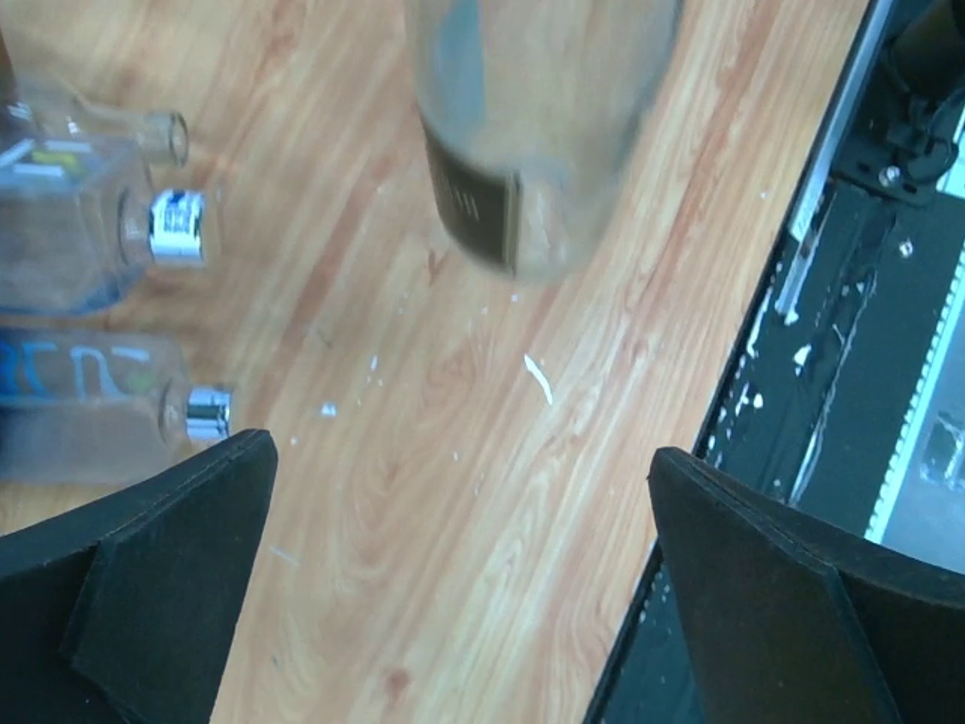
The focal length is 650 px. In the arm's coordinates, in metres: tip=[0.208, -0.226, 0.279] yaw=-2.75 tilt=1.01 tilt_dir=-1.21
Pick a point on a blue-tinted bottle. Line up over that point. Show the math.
Blue-tinted bottle: at (30, 406)
Spot straight below the gripper: (447, 457)
Gap right in the picture ≈ -0.207 m
Gap up in the picture ≈ 0.020 m
Picture right, in the arm's axes = (cos(yaw), sin(yaw)) = (cos(-2.75), sin(-2.75)) = (-0.924, -0.382)
Picture up, in the arm's axes = (-sin(yaw), cos(yaw)) = (0.382, -0.924)
Move = gap right · picture right + gap up · picture up = -0.207 · (-0.924, -0.382) + 0.020 · (0.382, -0.924) = (0.199, 0.061) m
New position = tip + move = (0.208, -0.226) + (0.199, 0.061) = (0.407, -0.165) m
Length of the move = √(0.199² + 0.061²) = 0.208 m
Already lined up (within 0.02 m)? 0.208 ≥ 0.02, so no
